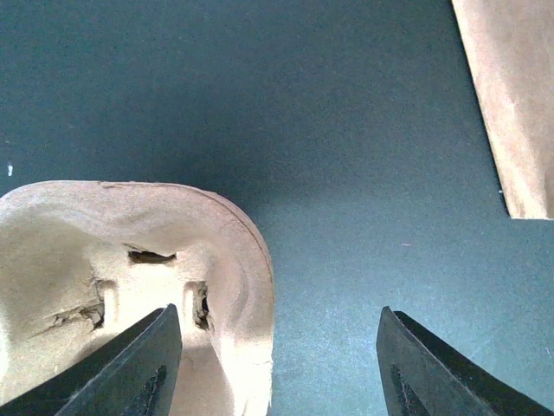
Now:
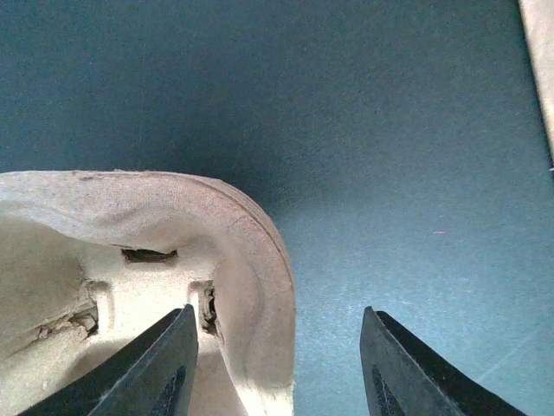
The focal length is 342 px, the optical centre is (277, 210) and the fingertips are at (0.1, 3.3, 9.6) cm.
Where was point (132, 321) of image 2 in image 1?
[133, 316]
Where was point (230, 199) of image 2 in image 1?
[223, 206]
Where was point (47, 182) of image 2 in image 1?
[77, 189]
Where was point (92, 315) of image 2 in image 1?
[98, 311]
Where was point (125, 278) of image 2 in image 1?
[130, 278]
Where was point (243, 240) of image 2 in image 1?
[232, 238]
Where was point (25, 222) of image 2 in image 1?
[55, 221]
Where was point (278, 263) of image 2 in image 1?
[259, 257]
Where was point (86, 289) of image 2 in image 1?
[95, 287]
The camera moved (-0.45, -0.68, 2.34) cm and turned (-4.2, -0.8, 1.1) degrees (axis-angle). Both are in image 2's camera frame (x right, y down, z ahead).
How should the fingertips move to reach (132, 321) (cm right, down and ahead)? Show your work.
In image 1: (133, 316)
Lens distortion: small
Corrected for the turn = (133, 316) rotated by (4.2, 0.8, -1.1) degrees = (143, 291)
Parallax in y = 291 - 321 = -30 px
Pixels from centre = 291 - 210 = 81 px
Depth = (focal length × move down - pixels from centre × move ahead) / parallax = (342 × (-0.68) - 81 × 2.34) / (-30) = (-232.56 - 189.54) / (-30) = -422.1 / (-30) = 14.1 cm
Right of the camera = (x - centre x) × depth / focal length = (132 - 277) × 14.1 / 342 = -6.0 cm
Down from the camera = (y - centre y) × depth / focal length = (321 - 210) × 14.1 / 342 = 4.6 cm
From the fingertips = (right, down, depth) - fingertips = (-6.0, 4.6, 14.1) - (0.1, 3.3, 9.6) = (-6.1, 1.3, 4.5) cm
Would closing now pinch that exact spot? no
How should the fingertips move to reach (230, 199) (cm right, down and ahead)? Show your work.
In image 1: (223, 206)
Lens distortion: small, but the point shifts too little to triangulate reliably
Depth ≈ 9.0 cm
Right of the camera = (x - centre x) × depth / focal length = (230 - 277) × 9.0 / 342 = -1.2 cm
Down from the camera = (y - centre y) × depth / focal length = (199 - 210) × 9.0 / 342 = -0.3 cm
From the fingertips = (right, down, depth) - fingertips = (-1.2, -0.3, 9.0) - (0.1, 3.3, 9.6) = (-1.3, -3.6, -0.6) cm
Would closing now pinch that exact spot? no
